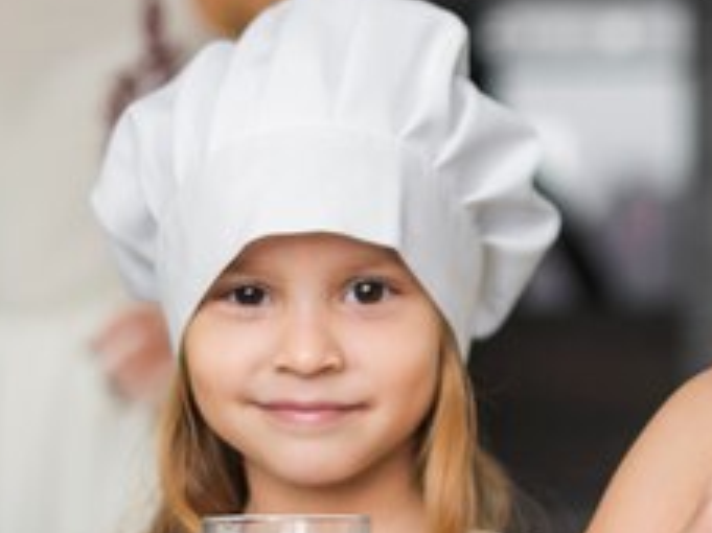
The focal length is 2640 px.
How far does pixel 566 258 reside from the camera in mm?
4217

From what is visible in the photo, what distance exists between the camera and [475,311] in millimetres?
1658

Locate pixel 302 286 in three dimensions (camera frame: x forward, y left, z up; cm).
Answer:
(156, 3, -1)

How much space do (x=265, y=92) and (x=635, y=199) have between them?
271 centimetres

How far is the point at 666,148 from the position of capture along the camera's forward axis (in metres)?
4.21

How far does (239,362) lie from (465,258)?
0.16 m

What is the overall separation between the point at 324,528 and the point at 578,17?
306cm

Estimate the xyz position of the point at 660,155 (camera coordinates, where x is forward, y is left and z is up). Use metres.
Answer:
(4.21, -0.49, 0.18)

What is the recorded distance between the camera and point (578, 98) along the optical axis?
4234 mm

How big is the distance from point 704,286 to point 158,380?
1962 millimetres

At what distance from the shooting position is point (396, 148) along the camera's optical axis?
60.6 inches

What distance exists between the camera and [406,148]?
1.54 m

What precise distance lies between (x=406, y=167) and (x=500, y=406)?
105 inches

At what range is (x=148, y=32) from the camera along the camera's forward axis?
238 centimetres

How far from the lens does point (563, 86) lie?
13.9ft

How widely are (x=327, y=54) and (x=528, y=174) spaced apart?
0.48ft

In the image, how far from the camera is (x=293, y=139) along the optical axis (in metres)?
1.53

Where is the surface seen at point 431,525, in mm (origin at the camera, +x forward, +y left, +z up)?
(1585, -45, -155)
